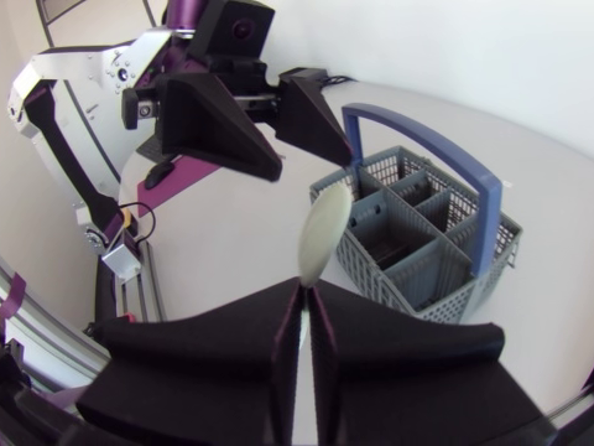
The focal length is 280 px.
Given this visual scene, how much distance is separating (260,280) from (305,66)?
1.196 meters

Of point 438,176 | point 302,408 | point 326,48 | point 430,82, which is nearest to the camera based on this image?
point 302,408

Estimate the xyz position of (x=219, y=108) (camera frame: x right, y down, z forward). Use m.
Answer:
(-0.038, -0.055, 0.126)

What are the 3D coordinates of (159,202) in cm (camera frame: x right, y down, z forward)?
(-38.2, -5.3, 71.1)

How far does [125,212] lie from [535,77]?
107.1 centimetres

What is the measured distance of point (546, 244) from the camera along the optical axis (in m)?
0.299

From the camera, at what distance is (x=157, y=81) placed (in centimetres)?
14.2

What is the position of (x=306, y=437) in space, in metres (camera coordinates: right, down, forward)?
(0.007, 0.235, 0.241)

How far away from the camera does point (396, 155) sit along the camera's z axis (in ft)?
1.235

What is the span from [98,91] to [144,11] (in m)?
0.887

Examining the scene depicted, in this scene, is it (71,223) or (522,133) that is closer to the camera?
(522,133)

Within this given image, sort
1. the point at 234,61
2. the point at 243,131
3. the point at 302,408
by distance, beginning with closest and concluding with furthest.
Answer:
the point at 243,131 < the point at 234,61 < the point at 302,408

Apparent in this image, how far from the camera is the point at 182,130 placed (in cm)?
14.9

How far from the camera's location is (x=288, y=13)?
41.85 inches

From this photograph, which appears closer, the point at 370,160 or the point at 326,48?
the point at 370,160

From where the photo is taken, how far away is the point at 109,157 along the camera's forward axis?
2.406 meters

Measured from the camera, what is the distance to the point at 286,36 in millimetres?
1203

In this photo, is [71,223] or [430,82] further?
[71,223]

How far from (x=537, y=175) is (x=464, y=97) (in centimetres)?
36.6

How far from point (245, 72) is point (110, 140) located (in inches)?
115.73

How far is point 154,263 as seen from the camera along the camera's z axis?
523mm

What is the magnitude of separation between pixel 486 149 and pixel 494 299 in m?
0.368

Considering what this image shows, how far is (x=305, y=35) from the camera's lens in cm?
108.8
